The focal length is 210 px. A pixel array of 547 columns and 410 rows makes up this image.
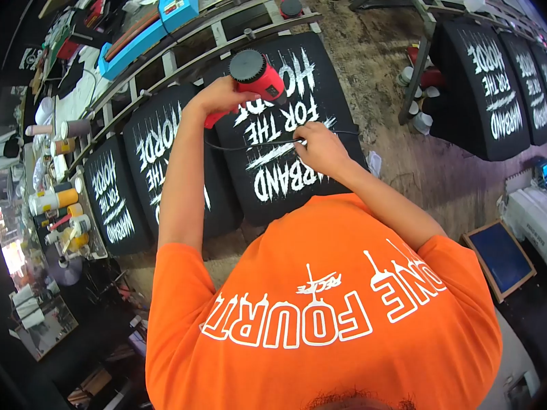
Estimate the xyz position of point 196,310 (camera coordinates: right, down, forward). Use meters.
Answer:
(-0.093, 0.129, 0.223)

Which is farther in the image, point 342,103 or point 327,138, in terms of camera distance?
point 342,103

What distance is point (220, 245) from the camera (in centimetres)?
172.9

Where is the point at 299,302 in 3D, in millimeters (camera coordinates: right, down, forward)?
(28, 106, 213)

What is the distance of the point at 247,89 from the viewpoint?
14.57 inches

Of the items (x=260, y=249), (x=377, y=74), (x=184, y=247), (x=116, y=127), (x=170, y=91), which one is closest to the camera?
(x=184, y=247)

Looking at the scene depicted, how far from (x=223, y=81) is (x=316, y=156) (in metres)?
0.23

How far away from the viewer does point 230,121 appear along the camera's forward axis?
2.014ft

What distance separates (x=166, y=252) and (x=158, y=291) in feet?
0.21

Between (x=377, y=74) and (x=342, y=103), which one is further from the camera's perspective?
(x=377, y=74)

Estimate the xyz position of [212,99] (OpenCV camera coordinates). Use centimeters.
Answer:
(-10.9, -18.8, 33.2)

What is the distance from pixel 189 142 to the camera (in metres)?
0.32

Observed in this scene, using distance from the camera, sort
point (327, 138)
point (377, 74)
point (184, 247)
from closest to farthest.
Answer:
point (184, 247) → point (327, 138) → point (377, 74)

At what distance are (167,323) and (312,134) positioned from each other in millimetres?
389

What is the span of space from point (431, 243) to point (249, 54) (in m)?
0.45

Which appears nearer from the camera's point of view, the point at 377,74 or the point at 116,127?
the point at 116,127

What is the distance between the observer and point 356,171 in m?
0.37

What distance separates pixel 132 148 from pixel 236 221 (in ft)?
1.78

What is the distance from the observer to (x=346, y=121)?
549 millimetres

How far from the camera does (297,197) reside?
0.63 m

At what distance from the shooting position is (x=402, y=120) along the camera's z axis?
44.64 inches

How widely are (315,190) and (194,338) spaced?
0.52 meters

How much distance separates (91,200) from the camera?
2.822 ft
